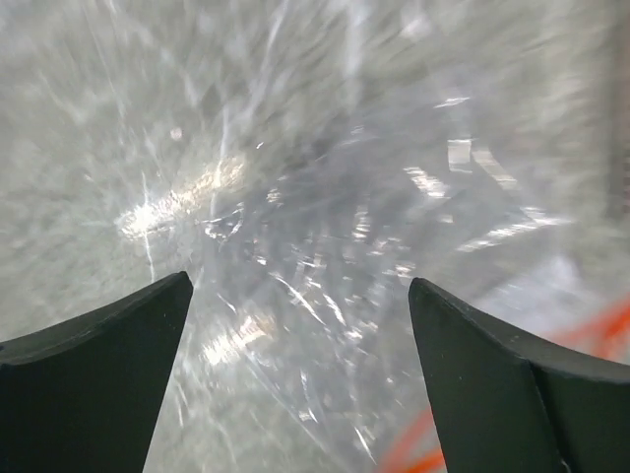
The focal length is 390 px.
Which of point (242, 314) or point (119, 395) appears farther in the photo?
point (242, 314)

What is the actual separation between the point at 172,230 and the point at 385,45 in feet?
0.63

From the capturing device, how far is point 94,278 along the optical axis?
26.1 centimetres

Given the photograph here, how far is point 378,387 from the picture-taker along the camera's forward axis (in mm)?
302

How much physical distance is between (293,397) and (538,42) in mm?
318

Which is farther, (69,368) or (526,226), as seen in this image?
(526,226)

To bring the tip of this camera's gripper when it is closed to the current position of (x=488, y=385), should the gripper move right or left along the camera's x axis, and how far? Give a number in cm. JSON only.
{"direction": "right", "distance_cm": 4.4}

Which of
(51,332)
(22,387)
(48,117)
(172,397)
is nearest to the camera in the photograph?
(22,387)

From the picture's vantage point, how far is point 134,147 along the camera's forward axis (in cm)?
25.1

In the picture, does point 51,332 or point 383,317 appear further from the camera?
point 383,317

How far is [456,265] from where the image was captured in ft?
0.96

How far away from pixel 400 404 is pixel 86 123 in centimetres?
30.5

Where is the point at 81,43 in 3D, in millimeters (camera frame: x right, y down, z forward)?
(-145, -122, 238)

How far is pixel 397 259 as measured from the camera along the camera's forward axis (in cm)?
28.7

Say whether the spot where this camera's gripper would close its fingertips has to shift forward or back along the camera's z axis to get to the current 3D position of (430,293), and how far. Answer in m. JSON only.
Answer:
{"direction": "back", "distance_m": 0.022}

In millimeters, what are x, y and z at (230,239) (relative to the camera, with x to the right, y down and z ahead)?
(-58, 1, 269)

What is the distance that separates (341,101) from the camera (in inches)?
10.39

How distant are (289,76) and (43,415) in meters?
0.24

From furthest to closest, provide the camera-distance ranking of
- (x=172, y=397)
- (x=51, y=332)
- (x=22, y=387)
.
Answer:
(x=172, y=397), (x=51, y=332), (x=22, y=387)

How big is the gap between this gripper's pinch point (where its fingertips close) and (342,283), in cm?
13.9

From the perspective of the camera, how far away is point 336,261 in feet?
0.92

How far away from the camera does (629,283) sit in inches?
12.47

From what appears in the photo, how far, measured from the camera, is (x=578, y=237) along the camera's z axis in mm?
304

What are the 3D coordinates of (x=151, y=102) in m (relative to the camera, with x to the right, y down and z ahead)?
(-0.106, -0.088, 0.249)

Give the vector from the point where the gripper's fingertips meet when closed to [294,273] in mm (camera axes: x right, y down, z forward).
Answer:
(-8, 7, 129)

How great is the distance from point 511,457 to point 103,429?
91mm

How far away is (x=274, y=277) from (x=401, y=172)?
0.388ft
